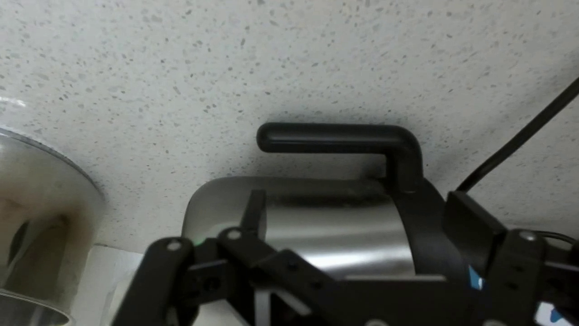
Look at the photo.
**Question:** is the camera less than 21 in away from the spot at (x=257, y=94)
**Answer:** yes

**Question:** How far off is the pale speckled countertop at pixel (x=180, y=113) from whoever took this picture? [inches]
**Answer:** The camera is 9 in from the pale speckled countertop at pixel (x=180, y=113).

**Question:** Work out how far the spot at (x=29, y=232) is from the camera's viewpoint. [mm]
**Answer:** About 209 mm.

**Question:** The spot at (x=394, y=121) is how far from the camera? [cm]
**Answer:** I'd say 24 cm.

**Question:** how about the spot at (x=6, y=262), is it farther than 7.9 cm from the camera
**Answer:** yes

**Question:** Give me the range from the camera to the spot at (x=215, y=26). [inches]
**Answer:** It's roughly 7 in from the lens.

